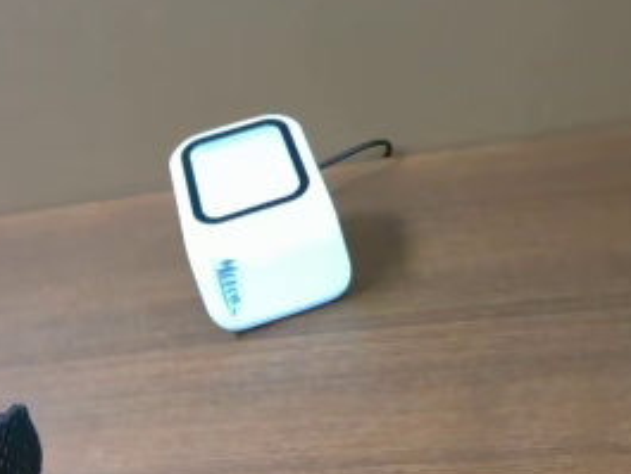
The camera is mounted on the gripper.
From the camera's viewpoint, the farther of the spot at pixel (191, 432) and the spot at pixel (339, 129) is the spot at pixel (339, 129).
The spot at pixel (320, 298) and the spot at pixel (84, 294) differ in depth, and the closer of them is the spot at pixel (320, 298).
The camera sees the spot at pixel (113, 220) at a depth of 0.679 meters.
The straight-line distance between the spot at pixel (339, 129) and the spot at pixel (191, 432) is 0.310 meters.
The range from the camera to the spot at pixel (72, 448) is 0.428 meters.
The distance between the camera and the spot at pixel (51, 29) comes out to 0.649 meters.
